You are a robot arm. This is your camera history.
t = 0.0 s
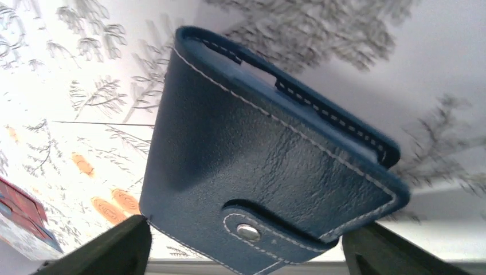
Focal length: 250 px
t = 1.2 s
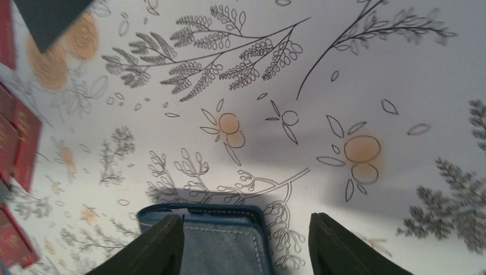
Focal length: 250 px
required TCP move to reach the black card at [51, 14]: Left: 0.118 m, then up: 0.077 m, then forward: 0.087 m
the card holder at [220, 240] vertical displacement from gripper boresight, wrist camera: Down: 0.027 m
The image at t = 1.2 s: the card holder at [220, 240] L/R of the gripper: Left
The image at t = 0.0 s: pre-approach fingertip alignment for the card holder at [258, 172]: Right: 0.002 m, then up: 0.033 m
